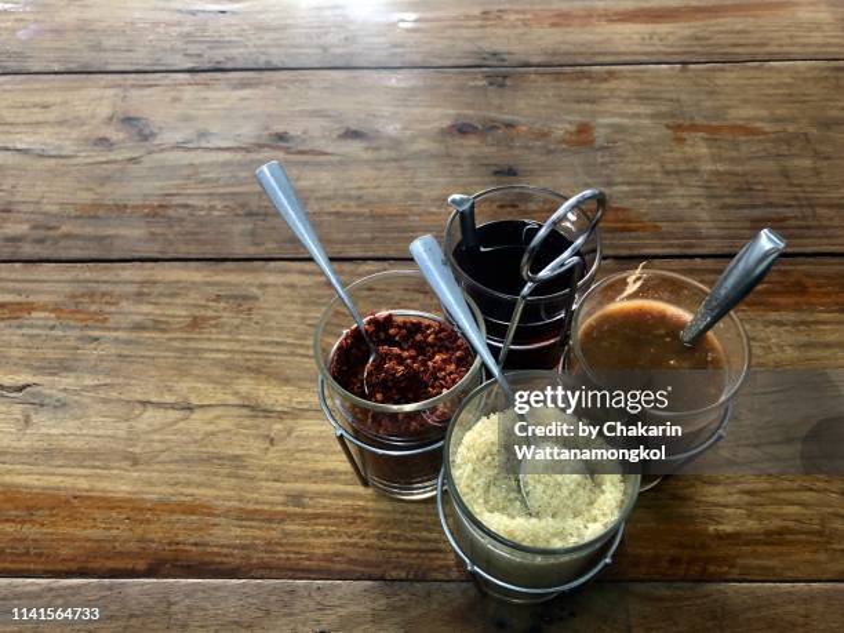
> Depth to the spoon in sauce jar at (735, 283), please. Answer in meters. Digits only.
0.440
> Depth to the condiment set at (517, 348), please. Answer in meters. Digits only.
0.496
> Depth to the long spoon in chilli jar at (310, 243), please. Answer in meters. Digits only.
0.490
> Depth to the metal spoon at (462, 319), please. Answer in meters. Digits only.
0.459
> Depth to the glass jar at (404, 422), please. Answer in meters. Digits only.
0.461
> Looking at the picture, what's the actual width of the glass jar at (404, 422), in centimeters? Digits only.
6.2
